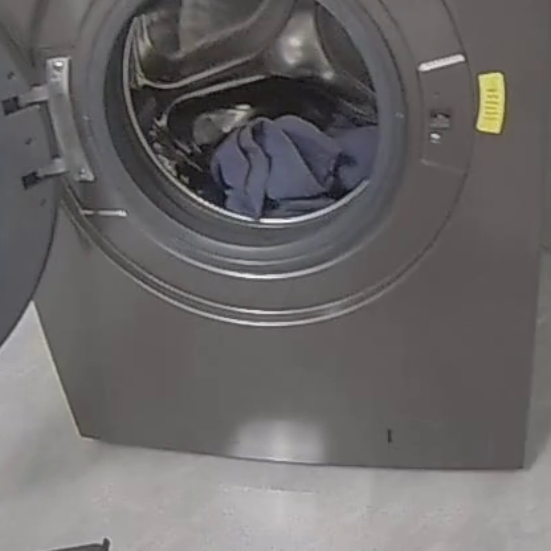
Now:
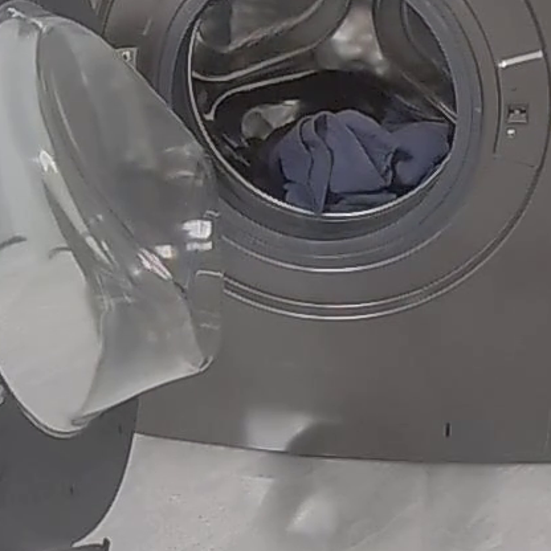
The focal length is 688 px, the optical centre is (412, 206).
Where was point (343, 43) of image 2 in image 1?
[290, 47]
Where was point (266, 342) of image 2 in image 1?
[207, 348]
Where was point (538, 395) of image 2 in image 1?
[479, 401]
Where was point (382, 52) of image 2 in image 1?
[327, 57]
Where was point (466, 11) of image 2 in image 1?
[386, 16]
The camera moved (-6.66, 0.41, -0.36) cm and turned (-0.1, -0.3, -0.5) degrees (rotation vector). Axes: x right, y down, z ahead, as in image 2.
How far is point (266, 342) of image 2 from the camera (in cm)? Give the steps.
Match in image 1: (207, 348)
Lens distortion: too large to triangulate
Depth ≈ 76.8 cm
